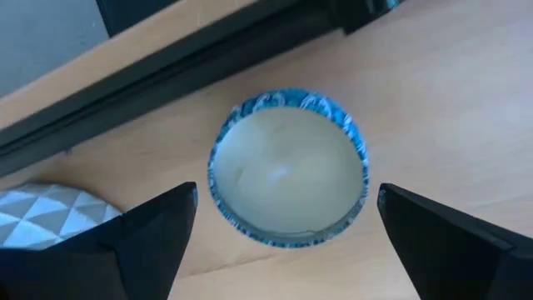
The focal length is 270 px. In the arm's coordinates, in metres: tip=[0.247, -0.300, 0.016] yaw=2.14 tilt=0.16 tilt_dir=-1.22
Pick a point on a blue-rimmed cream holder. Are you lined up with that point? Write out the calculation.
Blue-rimmed cream holder: pixel (287, 170)
Where the gripper would land: (291, 195)
Gap right in the image ≈ -0.002 m
Gap up in the image ≈ 0.012 m
Image right, in the arm's axes = (cos(yaw), sin(yaw)) = (cos(2.14), sin(2.14)) = (-0.539, 0.842)
Image up, in the arm's axes = (-sin(yaw), cos(yaw)) = (-0.842, -0.539)
Move = gap right × image right + gap up × image up = -0.002 × (-0.539, 0.842) + 0.012 × (-0.842, -0.539) = (-0.009, -0.008) m
New position = tip + move = (0.247, -0.300) + (-0.009, -0.008) = (0.238, -0.308) m
Length of the move = √((-0.009)² + (-0.008)²) = 0.012 m
Lined up (within 0.02 m)? 0.012 < 0.02, so yes
